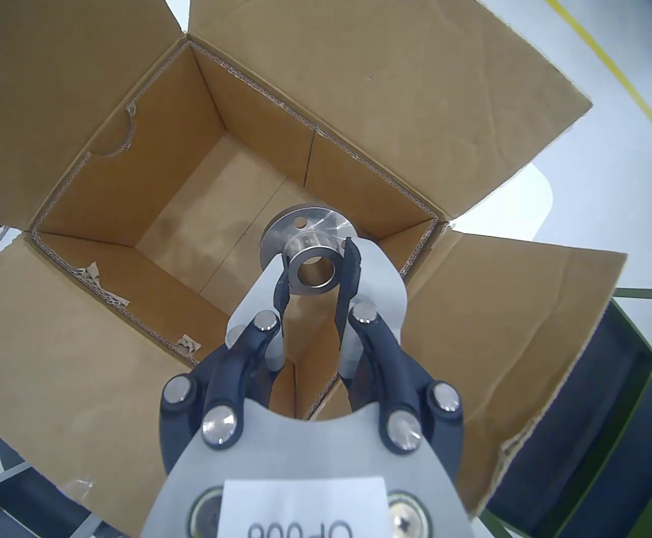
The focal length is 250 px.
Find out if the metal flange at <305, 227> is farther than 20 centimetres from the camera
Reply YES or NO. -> NO
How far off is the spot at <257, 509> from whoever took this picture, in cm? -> 4.5
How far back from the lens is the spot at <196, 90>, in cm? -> 27.4
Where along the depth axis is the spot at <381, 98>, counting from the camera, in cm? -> 17.5
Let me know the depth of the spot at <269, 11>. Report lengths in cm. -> 16.1
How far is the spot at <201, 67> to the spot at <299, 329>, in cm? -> 33.0
